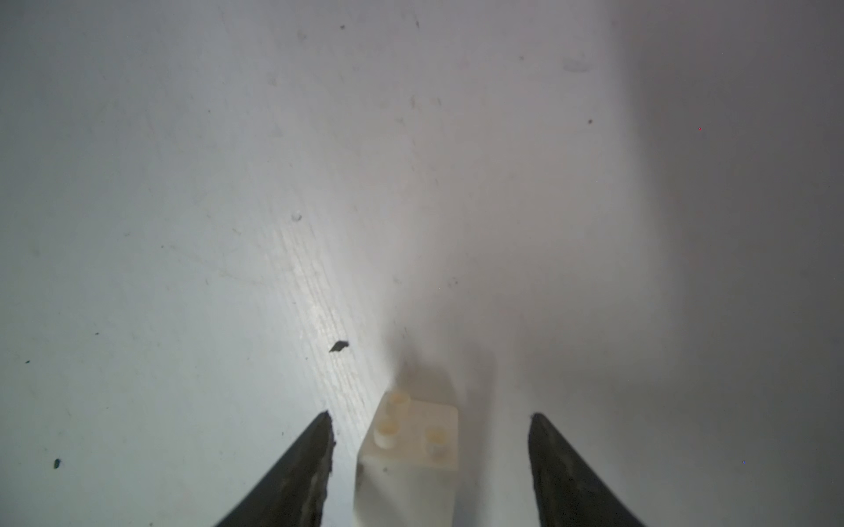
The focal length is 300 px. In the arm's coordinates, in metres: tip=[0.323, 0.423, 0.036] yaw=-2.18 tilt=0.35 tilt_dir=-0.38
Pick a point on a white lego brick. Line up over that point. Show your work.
White lego brick: at (400, 453)
Spot straight below the gripper: (425, 430)
Error right in the image ≈ -0.007 m
Error up in the image ≈ 0.003 m
Image right, in the arm's axes = (cos(yaw), sin(yaw)) = (cos(-2.18), sin(-2.18)) = (-0.572, -0.820)
Image up, in the arm's axes = (-sin(yaw), cos(yaw)) = (0.820, -0.572)
Move = error right × image right + error up × image up = -0.007 × (-0.572, -0.820) + 0.003 × (0.820, -0.572) = (0.006, 0.004) m
Target = tip + move = (0.323, 0.423) + (0.006, 0.004) = (0.329, 0.427) m
Distance to move = √(0.006² + 0.004²) = 0.007 m
Lined up before the move (within 0.02 m)? 0.007 < 0.02, so yes
